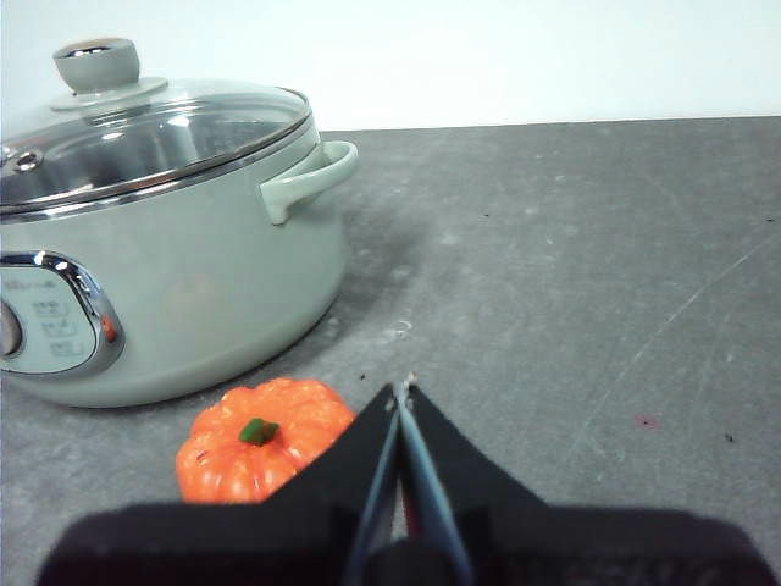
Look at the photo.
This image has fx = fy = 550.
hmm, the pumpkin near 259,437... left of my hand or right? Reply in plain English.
Looks like left.
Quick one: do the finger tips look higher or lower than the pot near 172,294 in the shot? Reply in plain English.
In the shot, the finger tips appear lower than the pot near 172,294.
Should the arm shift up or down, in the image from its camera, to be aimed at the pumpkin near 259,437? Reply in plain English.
Move down in the image.
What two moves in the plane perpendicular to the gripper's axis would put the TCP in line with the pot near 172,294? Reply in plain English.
Go 4.6 inches left and 1.3 inches down.
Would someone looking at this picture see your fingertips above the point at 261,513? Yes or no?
Yes.
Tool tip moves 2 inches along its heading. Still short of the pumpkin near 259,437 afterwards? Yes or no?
Yes
